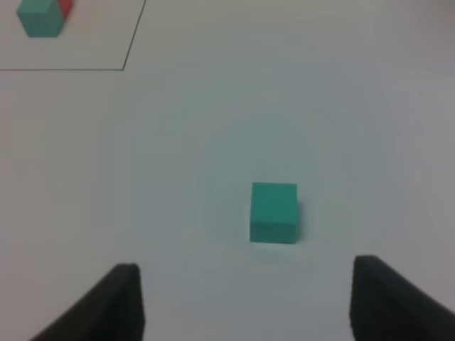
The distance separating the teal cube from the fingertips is 252 mm.
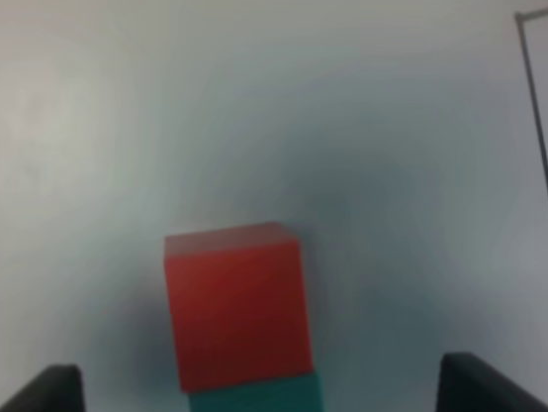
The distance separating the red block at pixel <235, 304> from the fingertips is 63 mm.
